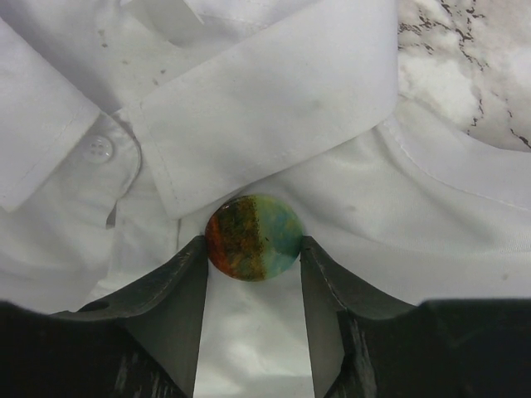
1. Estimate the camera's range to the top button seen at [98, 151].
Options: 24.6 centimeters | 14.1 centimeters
14.1 centimeters
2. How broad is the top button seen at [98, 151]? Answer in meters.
0.013 meters
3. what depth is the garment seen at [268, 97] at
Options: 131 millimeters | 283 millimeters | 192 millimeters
131 millimeters
